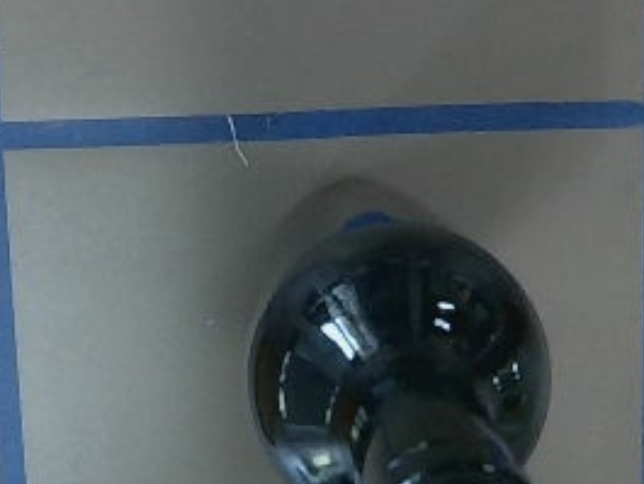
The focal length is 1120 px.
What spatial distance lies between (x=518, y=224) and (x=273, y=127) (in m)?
0.097

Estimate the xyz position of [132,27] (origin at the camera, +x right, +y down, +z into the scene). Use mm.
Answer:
(-66, -75, 397)

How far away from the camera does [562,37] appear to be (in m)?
0.402

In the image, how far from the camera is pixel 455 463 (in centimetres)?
17.2

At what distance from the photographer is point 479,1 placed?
15.72 inches

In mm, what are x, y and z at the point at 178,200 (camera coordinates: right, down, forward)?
(-52, -15, 407)

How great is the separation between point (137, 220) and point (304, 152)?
0.214 ft

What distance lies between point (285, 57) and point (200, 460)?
152mm

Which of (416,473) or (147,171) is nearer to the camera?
(416,473)

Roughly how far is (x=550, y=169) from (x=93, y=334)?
0.582 feet

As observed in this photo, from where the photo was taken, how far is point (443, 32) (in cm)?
40.1

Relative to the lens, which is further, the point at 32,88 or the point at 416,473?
the point at 32,88

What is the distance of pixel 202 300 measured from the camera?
1.354ft

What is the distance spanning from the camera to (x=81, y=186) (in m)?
0.405

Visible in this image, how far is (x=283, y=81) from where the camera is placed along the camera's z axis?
40.1 cm

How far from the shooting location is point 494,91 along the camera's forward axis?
0.404 metres

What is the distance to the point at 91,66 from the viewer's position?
1.308 ft

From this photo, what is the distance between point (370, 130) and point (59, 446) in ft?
0.535

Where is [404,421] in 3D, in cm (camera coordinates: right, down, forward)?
(1.5, 3.2, 20.2)

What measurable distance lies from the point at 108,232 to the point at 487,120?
0.143 m
